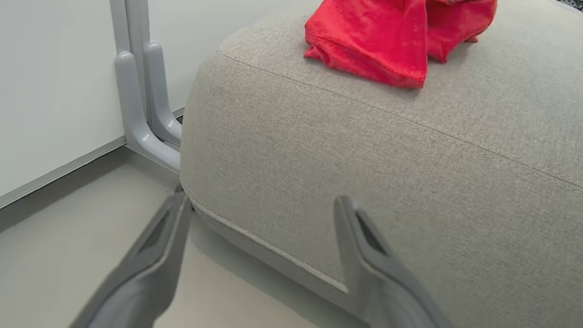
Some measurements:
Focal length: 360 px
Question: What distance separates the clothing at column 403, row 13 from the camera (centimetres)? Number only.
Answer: 37.8

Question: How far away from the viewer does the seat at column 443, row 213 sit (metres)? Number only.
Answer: 0.338

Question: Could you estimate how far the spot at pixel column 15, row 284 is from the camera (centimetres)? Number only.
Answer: 45.8

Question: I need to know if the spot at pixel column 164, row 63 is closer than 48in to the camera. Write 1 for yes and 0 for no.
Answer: 1

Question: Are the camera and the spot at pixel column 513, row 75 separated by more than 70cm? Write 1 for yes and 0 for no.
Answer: 0

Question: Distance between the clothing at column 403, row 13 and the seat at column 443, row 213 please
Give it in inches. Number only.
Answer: 7.9

